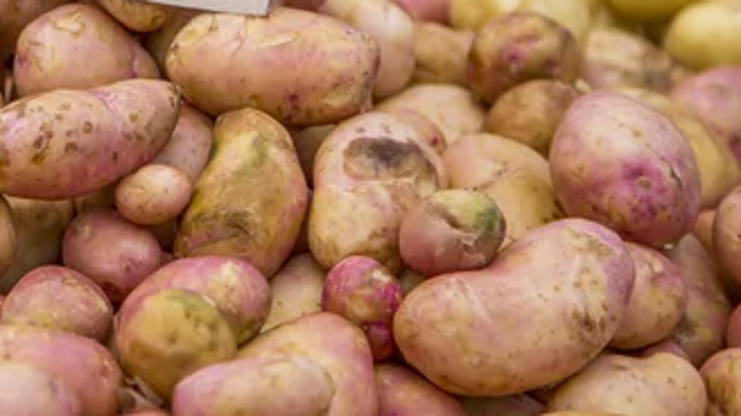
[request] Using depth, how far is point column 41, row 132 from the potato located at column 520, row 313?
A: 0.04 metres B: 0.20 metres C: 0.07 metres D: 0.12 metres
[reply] B: 0.20 metres
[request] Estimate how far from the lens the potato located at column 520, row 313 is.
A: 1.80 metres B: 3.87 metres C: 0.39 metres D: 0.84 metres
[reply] D: 0.84 metres
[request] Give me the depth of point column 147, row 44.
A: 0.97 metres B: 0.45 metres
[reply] A: 0.97 metres
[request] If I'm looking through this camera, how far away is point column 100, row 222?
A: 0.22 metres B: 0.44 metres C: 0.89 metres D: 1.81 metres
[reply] C: 0.89 metres
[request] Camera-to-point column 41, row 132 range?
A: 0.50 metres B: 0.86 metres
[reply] B: 0.86 metres
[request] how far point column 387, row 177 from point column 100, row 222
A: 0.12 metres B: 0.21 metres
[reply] A: 0.12 metres
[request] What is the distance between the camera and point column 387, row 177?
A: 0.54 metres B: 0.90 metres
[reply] B: 0.90 metres
